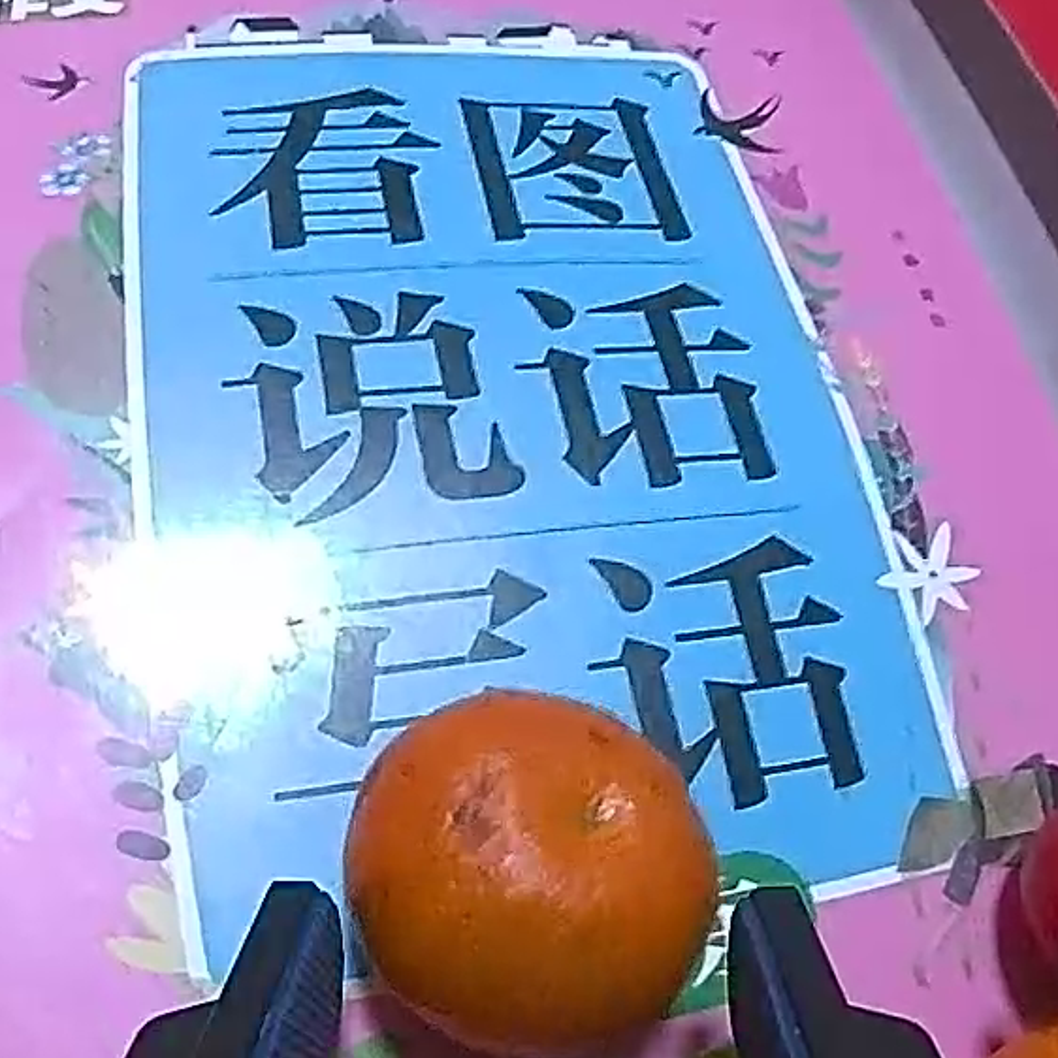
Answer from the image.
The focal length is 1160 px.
> Checking: how far is the orange at pixel (528, 870) from my camera right now in centimeters? Roughly is fine.
12
> open gripper how much for the orange at pixel (528, 870) in centimeters? Roughly is fine.
4
